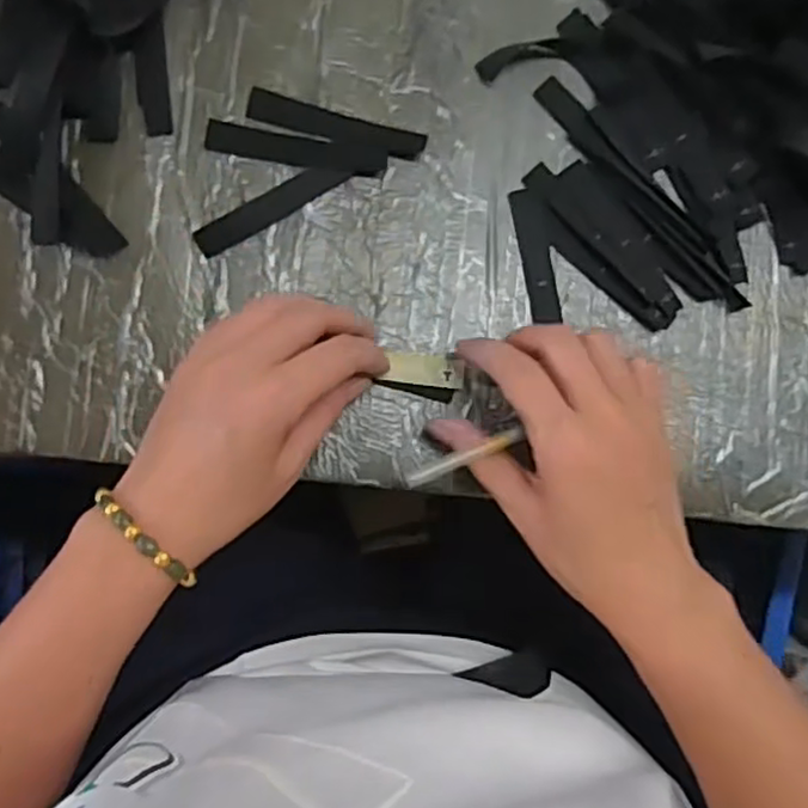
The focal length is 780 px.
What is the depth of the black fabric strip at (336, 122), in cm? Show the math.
Edge pixels: (246, 102), (422, 152)
True span ≈ 9.4 cm
Span in the image = sqrt((422 - 246)^2 + (152 - 102)^2) = 183 px
Depth = focal length * true span / span in the image = 780 * 9.4 / 183 = 40.1 cm
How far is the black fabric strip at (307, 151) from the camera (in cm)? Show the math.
Edge pixels: (206, 135), (387, 166)
True span ≈ 9.4 cm
Span in the image = sqrt((387 - 206)^2 + (166 - 135)^2) = 184 px
Depth = focal length * true span / span in the image = 780 * 9.4 / 184 = 39.8 cm
